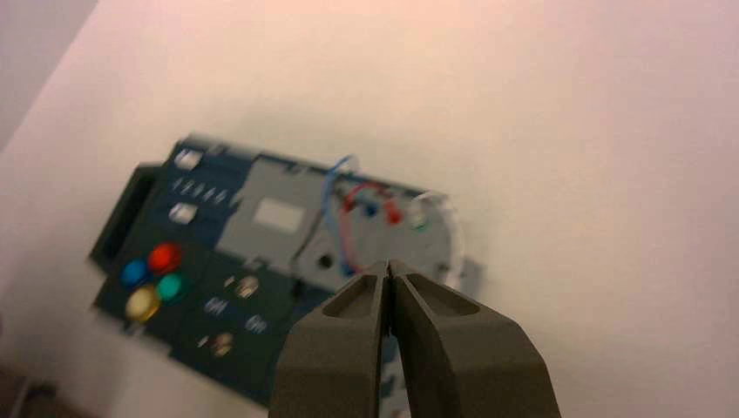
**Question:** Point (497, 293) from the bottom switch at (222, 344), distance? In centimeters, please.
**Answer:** Approx. 25.9 cm.

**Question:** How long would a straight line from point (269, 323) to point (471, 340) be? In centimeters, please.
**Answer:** Approx. 28.7 cm.

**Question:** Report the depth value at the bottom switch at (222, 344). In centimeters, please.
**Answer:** Approx. 33.6 cm.

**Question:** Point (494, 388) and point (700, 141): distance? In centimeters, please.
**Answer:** Approx. 43.8 cm.

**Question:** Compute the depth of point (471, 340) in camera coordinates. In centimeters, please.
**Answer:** Approx. 7.6 cm.

